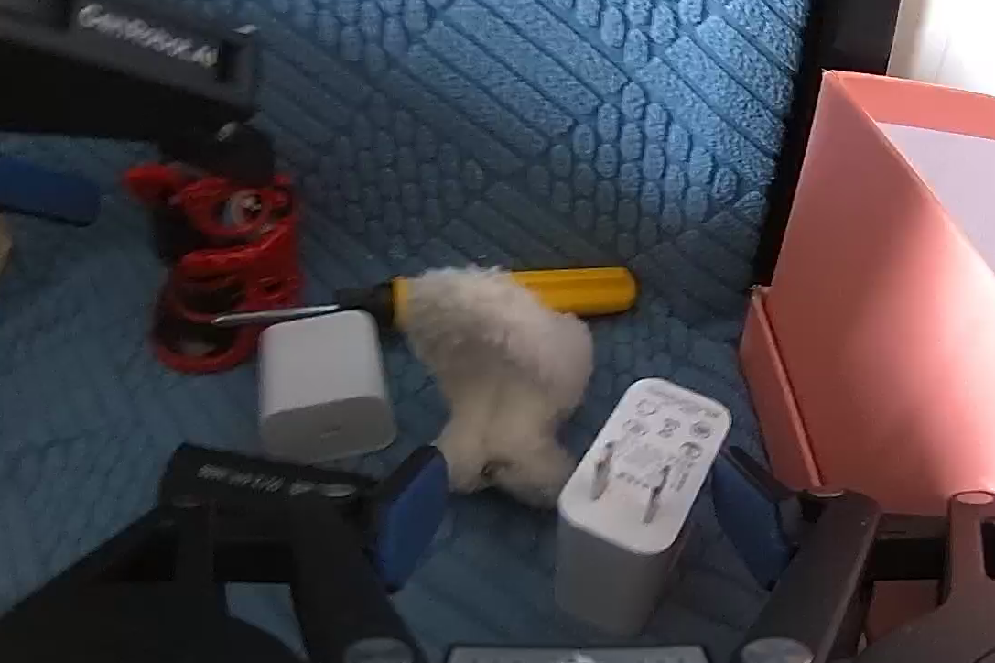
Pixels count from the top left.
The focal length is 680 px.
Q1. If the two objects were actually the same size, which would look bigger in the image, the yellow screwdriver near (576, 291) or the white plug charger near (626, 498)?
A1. the white plug charger

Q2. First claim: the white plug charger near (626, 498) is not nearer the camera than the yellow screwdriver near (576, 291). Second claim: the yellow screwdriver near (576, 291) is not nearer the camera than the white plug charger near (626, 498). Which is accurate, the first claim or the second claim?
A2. the second claim

